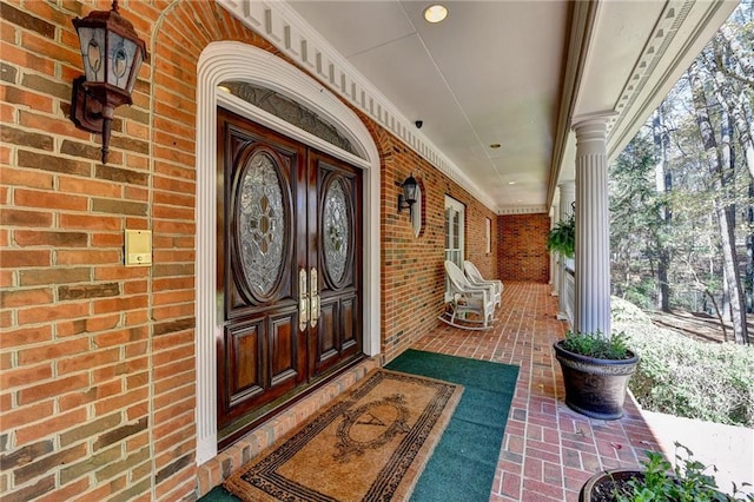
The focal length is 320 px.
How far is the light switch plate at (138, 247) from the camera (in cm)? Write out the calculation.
Edge pixels: (137, 229), (137, 266)
Real size ≈ 15.9 cm
Apparent size = 266 - 229 = 37 px
Distance = focal length · real size / apparent size = 320 · 15.9 / 37 = 137.5 cm
